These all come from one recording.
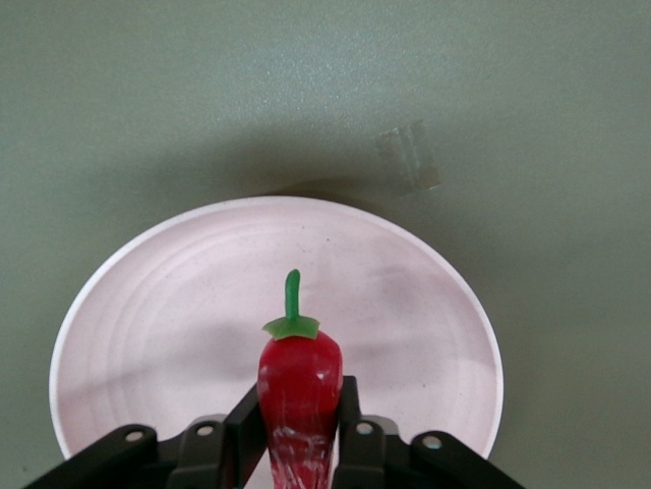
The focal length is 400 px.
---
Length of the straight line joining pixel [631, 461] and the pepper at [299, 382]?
Roughly 21.5 centimetres in a straight line.
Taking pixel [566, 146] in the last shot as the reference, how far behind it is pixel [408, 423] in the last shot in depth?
2.6 centimetres more distance.
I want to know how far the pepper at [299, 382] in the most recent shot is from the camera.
13.2 centimetres or so.
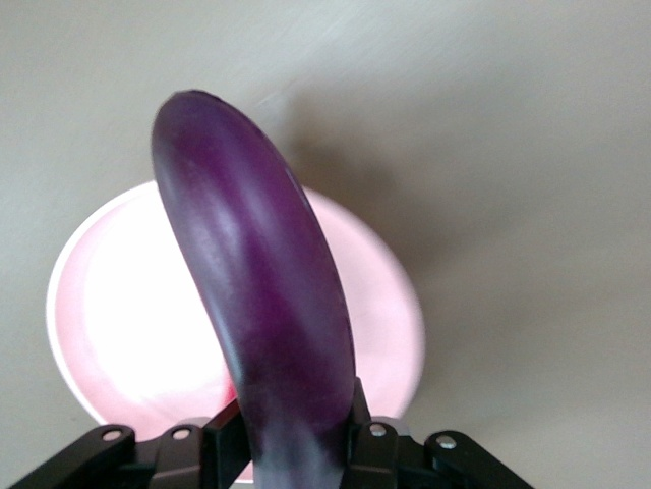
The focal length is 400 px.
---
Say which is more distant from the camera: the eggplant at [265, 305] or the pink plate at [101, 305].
The pink plate lies farther out.
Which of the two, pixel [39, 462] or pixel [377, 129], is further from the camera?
Pixel [39, 462], I'd say.
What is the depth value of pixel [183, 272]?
I'd say 21.9 centimetres.
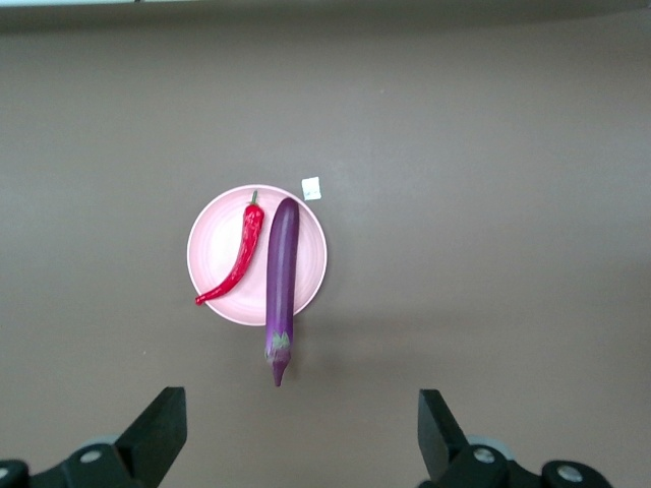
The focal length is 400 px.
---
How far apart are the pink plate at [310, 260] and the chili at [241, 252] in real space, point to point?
That's roughly 9.8 centimetres.
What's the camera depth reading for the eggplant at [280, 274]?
About 53.3 centimetres.
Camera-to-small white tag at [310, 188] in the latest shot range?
Its depth is about 57.6 centimetres.
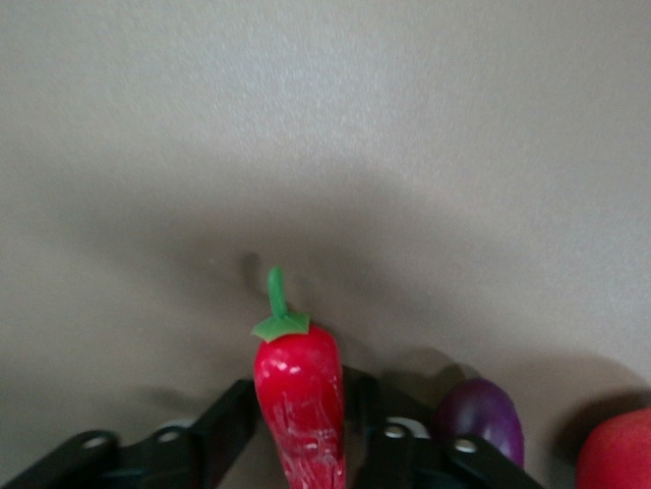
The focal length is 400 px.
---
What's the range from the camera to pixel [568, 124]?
13.6 centimetres from the camera.
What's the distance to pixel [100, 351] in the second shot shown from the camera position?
23.2 centimetres.
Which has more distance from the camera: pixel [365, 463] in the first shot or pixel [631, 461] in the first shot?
Pixel [631, 461] in the first shot is more distant.
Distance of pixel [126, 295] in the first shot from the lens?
Close to 17.0 centimetres.
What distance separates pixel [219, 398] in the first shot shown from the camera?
Close to 19.3 centimetres.
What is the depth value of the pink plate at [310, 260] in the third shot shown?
About 56.8 centimetres.
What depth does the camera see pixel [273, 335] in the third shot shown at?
52.5 centimetres, roughly.
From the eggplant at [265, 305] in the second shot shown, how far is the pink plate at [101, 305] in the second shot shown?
~17.0 centimetres
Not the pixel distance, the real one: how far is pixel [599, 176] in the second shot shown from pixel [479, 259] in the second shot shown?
I get 7.0 centimetres.
